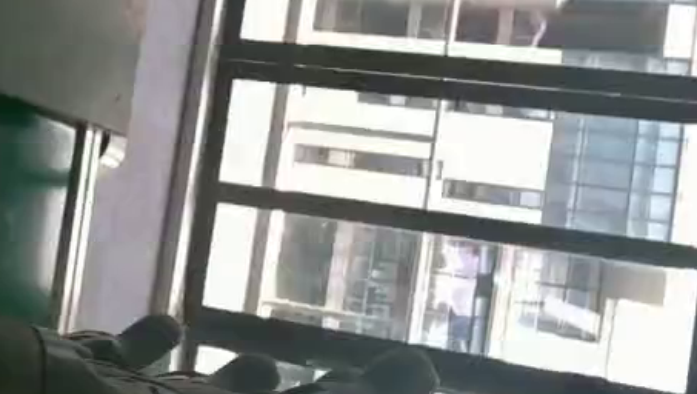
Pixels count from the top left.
Check: point <466, 110> nearer than 5 ft to camera?
No
Depth reading at point <517, 113>? Use feet. Number only.
9.1
does point <588, 90> exceed 6.5 ft in distance from the camera
Yes
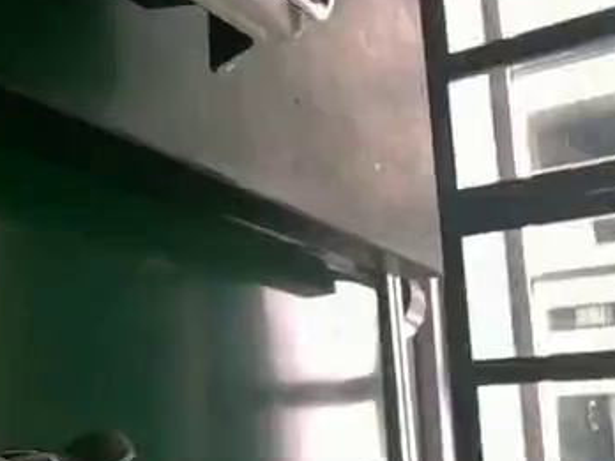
Check: point <483, 126> nearer than 15 ft to camera?
Yes
Depth reading at point <311, 421>? Use feet. Number only.
1.9
does point <508, 124> exceed 5 ft in distance from the camera
Yes
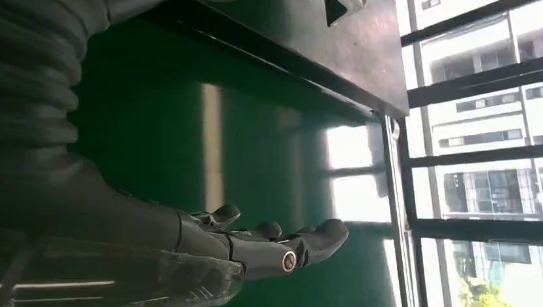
Check: point <485, 67> nearer than 3 ft to camera?
No
Depth reading at point <503, 101>? Use feet. Number only.
7.3
does point <116, 38> exceed 1 ft in distance from the camera
No
